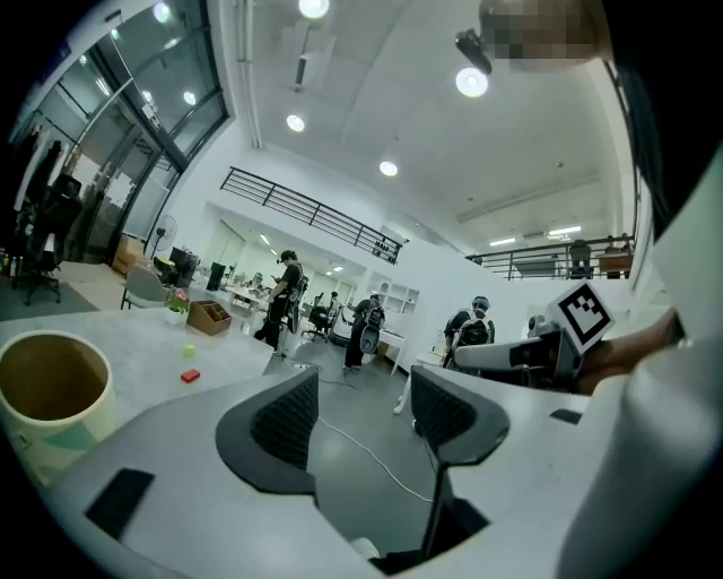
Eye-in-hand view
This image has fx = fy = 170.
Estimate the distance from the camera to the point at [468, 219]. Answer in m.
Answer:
5.93
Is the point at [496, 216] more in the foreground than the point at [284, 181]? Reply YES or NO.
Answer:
NO
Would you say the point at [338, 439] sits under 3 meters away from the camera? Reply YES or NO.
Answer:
YES
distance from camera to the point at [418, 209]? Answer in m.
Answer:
6.33
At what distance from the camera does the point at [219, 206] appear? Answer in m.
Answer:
3.69
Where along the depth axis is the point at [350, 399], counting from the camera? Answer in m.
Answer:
1.86
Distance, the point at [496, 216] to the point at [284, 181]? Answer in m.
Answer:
7.47
